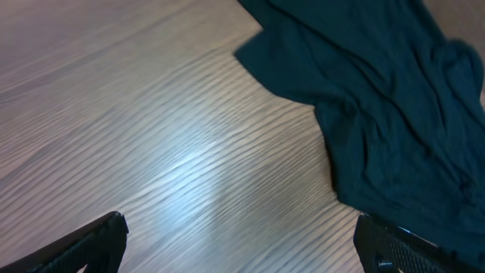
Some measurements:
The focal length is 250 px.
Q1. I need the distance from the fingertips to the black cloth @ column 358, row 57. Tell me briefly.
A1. Around 34.8 centimetres, I'd say.

